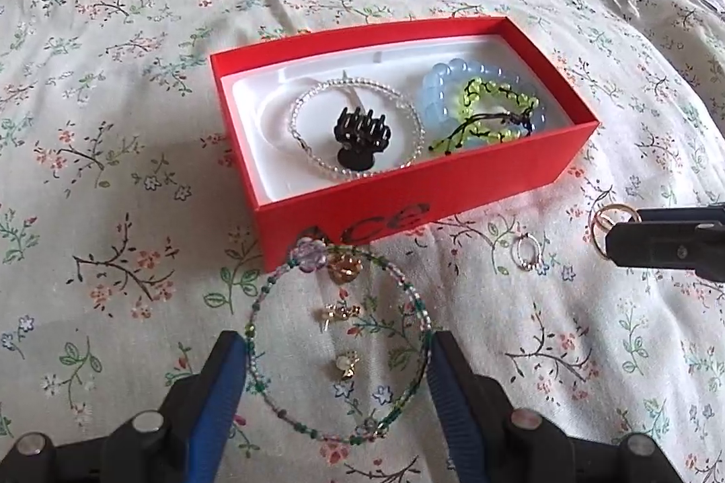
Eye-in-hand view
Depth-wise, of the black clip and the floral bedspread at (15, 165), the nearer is the black clip.
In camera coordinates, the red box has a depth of 190 millimeters.
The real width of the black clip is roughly 23 millimeters.
